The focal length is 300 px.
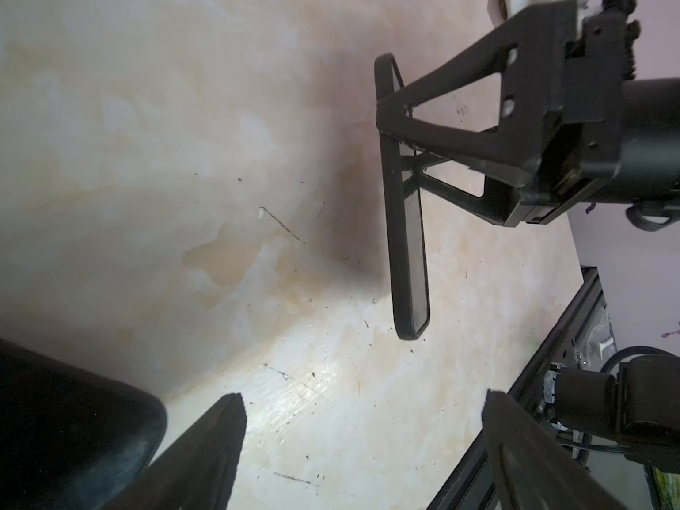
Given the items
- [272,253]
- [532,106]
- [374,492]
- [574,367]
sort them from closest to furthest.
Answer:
1. [532,106]
2. [272,253]
3. [374,492]
4. [574,367]

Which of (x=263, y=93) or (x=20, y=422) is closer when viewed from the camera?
(x=20, y=422)

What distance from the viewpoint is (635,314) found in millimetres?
508

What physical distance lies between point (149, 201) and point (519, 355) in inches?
14.96

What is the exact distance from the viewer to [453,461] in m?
0.25

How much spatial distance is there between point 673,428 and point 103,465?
39.7 cm

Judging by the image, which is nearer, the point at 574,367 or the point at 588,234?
the point at 574,367

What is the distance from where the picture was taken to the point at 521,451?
0.08 metres

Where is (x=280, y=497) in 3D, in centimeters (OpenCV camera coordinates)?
(-3.2, 12.5, 17.2)

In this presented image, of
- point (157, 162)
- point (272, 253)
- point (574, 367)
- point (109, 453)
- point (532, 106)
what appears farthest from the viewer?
point (574, 367)

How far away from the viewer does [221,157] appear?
172mm

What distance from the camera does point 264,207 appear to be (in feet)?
0.60

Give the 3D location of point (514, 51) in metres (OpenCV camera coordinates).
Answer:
(0.073, -0.080, 0.116)

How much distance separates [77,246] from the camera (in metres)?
0.14

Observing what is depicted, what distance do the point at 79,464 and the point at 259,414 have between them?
0.07 meters

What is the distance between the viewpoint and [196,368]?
0.512 ft

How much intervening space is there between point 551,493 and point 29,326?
18.0 cm

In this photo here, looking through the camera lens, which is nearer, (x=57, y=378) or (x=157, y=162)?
(x=57, y=378)

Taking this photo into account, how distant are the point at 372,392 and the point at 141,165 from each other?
0.19 m

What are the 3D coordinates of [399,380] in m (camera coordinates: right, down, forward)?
(0.047, 0.090, 0.229)

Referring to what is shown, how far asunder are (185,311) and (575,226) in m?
0.66

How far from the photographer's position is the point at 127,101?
0.492 feet

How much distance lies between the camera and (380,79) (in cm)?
15.6
